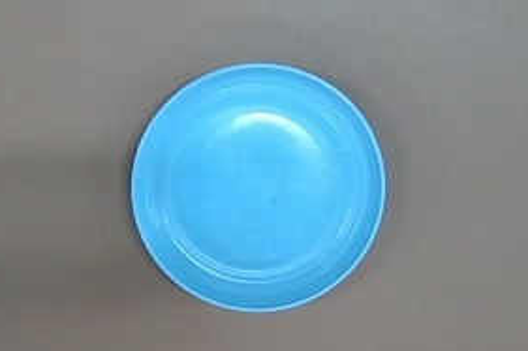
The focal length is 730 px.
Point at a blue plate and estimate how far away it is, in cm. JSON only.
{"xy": [258, 184], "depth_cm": 58.7}
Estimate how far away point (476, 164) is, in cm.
58.2
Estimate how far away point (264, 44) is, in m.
0.570
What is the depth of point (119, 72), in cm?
57.7
